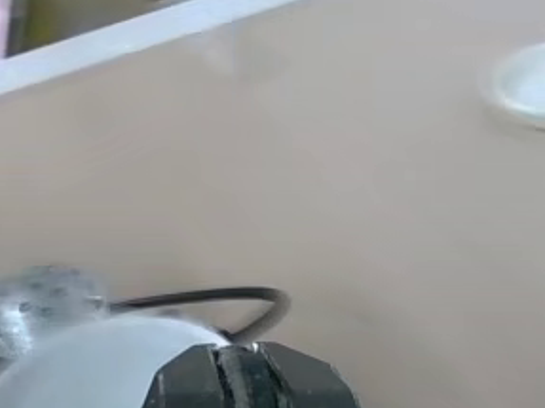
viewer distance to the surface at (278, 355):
8.1 cm.
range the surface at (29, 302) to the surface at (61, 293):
1.4 cm.
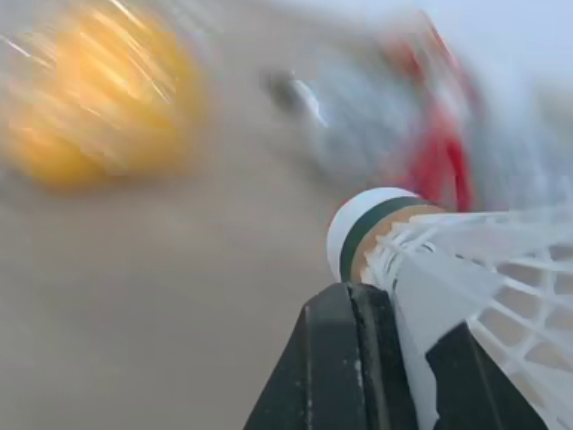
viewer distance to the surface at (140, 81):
25.2 cm.
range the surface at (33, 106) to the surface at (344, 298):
21.2 cm.
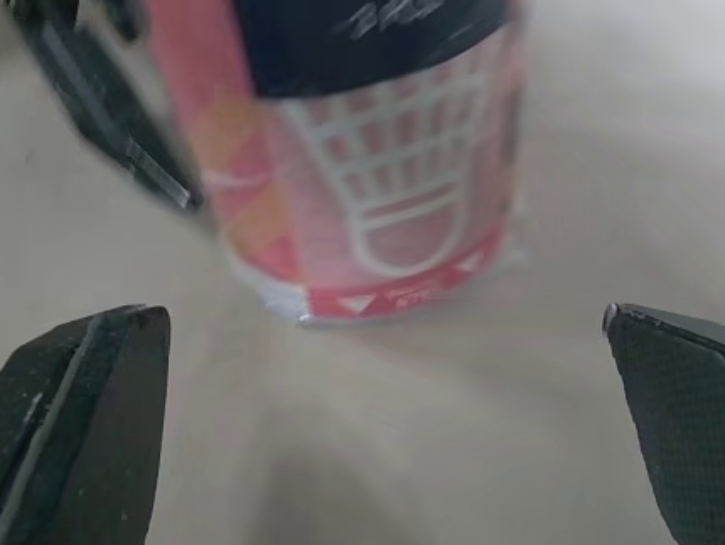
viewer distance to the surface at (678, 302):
12.2 cm.
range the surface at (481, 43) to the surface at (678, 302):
6.1 cm.
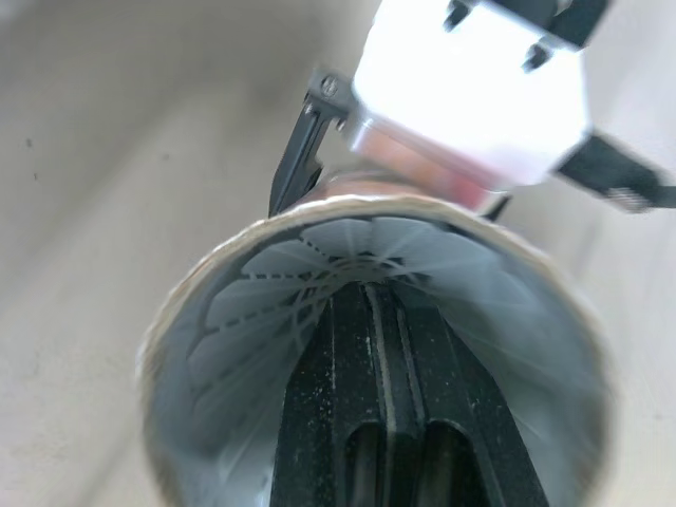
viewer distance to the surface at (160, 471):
6.8 cm.
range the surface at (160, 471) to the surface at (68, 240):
15.0 cm.
